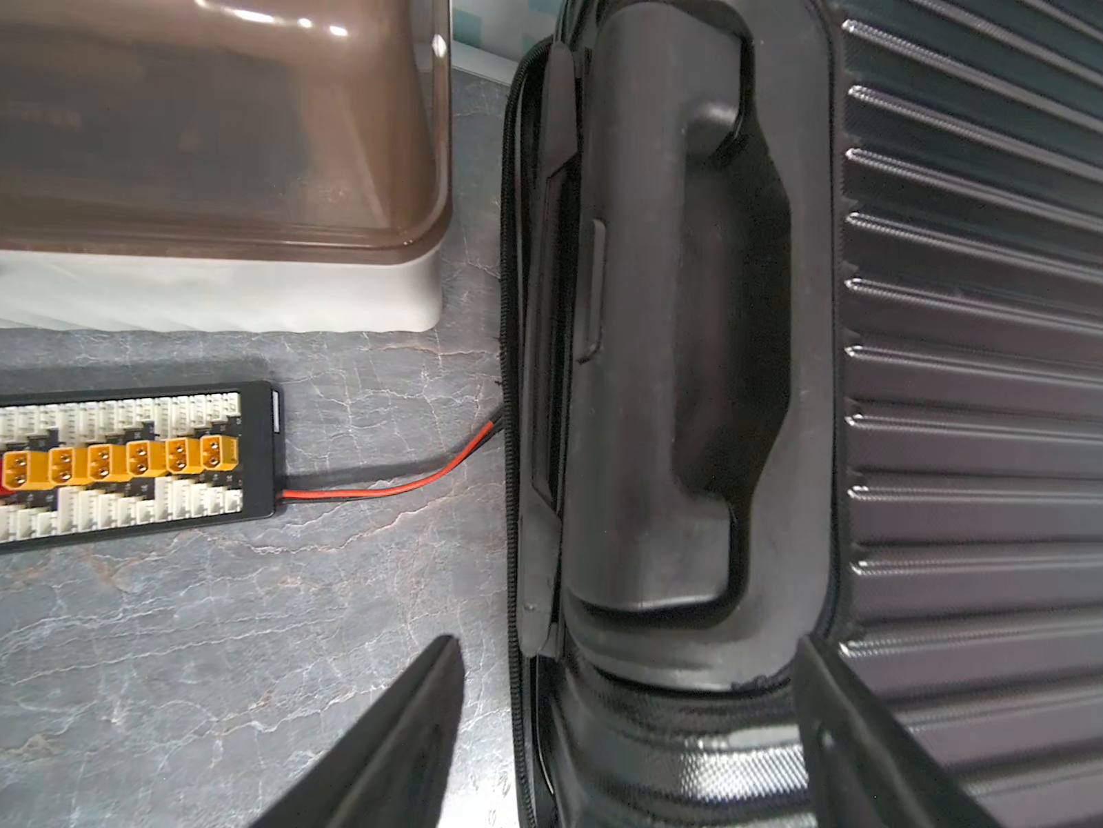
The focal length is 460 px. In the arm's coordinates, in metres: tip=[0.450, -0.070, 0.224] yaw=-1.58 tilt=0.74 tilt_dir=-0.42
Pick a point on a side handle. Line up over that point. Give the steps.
Side handle: at (666, 357)
Going straight down, the gripper lands at: (585, 632)
Offset right in the image ≈ 0.019 m
Offset up in the image ≈ 0.067 m
Image right, in the arm's axes = (cos(yaw), sin(yaw)) = (cos(-1.58), sin(-1.58)) = (-0.009, -1.000)
Image up, in the arm's axes = (-sin(yaw), cos(yaw)) = (1.000, -0.009)
Move = offset right * image right + offset up * image up = 0.019 * (-0.009, -1.000) + 0.067 * (1.000, -0.009) = (0.067, -0.020) m
Target = tip + move = (0.450, -0.070) + (0.067, -0.020) = (0.517, -0.090) m
Distance to move = sqrt(0.067^2 + (-0.020)^2) = 0.070 m
Lined up before the move (within 0.02 m)? 0.070 >= 0.02, so no
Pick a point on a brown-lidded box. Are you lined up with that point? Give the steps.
Brown-lidded box: at (200, 143)
Going straight down, the gripper lands at: (585, 632)
Offset right in the image ≈ -0.099 m
Offset up in the image ≈ 0.113 m
Image right, in the arm's axes = (cos(yaw), sin(yaw)) = (cos(-1.58), sin(-1.58)) = (-0.009, -1.000)
Image up, in the arm's axes = (-sin(yaw), cos(yaw)) = (1.000, -0.009)
Move = offset right * image right + offset up * image up = -0.099 * (-0.009, -1.000) + 0.113 * (1.000, -0.009) = (0.114, 0.098) m
Target = tip + move = (0.450, -0.070) + (0.114, 0.098) = (0.564, 0.028) m
Distance to move = sqrt(0.114^2 + 0.098^2) = 0.150 m
Lined up (within 0.02 m)? 0.150 >= 0.02, so no
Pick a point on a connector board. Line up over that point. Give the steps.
Connector board: at (114, 467)
Going straight down, the gripper lands at: (585, 632)
Offset right in the image ≈ -0.180 m
Offset up in the image ≈ 0.046 m
Image right, in the arm's axes = (cos(yaw), sin(yaw)) = (cos(-1.58), sin(-1.58)) = (-0.009, -1.000)
Image up, in the arm's axes = (-sin(yaw), cos(yaw)) = (1.000, -0.009)
Move = offset right * image right + offset up * image up = -0.180 * (-0.009, -1.000) + 0.046 * (1.000, -0.009) = (0.048, 0.180) m
Target = tip + move = (0.450, -0.070) + (0.048, 0.180) = (0.498, 0.110) m
Distance to move = sqrt(0.048^2 + 0.180^2) = 0.186 m
Lined up before the move (within 0.02 m)? 0.186 >= 0.02, so no
